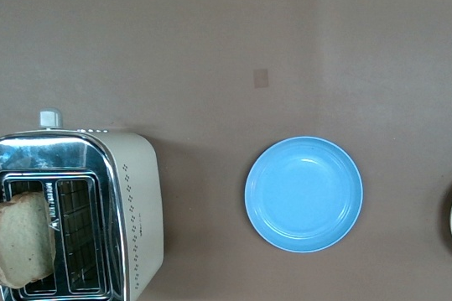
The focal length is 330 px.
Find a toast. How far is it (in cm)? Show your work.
Location: (24, 240)
Edges: (25, 192), (25, 285)
Span in pixels = 285 - 192 = 93 px
Physical span: about 10.6 cm
Distance = focal length * physical span / span in pixels = 330 * 10.6 / 93 = 37.6 cm
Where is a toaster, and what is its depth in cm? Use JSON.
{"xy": [80, 227], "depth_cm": 40.7}
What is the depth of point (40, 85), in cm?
52.2
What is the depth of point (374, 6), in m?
0.521
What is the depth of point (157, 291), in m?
0.587
